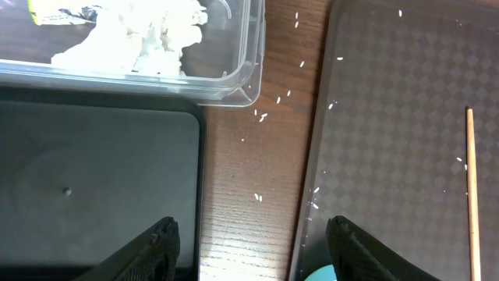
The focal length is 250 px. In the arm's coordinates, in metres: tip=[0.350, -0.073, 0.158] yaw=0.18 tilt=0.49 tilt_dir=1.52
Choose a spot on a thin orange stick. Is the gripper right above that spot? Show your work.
Thin orange stick: at (470, 187)
Going straight down, the gripper lands at: (230, 175)
Gap right in the image ≈ 0.270 m
Gap up in the image ≈ -0.015 m
Image right, in the arm's axes = (cos(yaw), sin(yaw)) = (cos(0.18), sin(0.18)) = (0.984, 0.179)
Image up, in the arm's axes = (-sin(yaw), cos(yaw)) = (-0.179, 0.984)
Move = gap right · image right + gap up · image up = 0.270 · (0.984, 0.179) + (-0.015) · (-0.179, 0.984) = (0.268, 0.034) m
New position = tip + move = (0.350, -0.073) + (0.268, 0.034) = (0.618, -0.039) m
Distance to move = √(0.268² + 0.034²) = 0.270 m
Lined up (within 0.02 m)? 0.270 ≥ 0.02, so no
